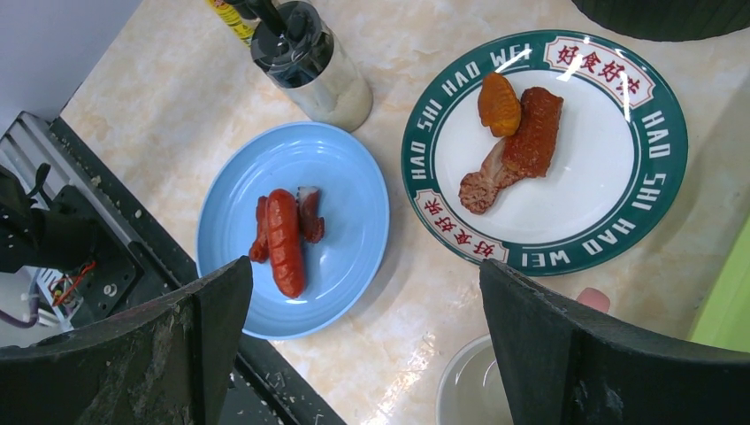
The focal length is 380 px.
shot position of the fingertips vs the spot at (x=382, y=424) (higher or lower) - higher
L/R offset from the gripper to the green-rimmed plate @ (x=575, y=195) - 6.0 in right
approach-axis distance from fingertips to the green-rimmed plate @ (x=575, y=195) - 4.5 in
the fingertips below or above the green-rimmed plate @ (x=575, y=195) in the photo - below
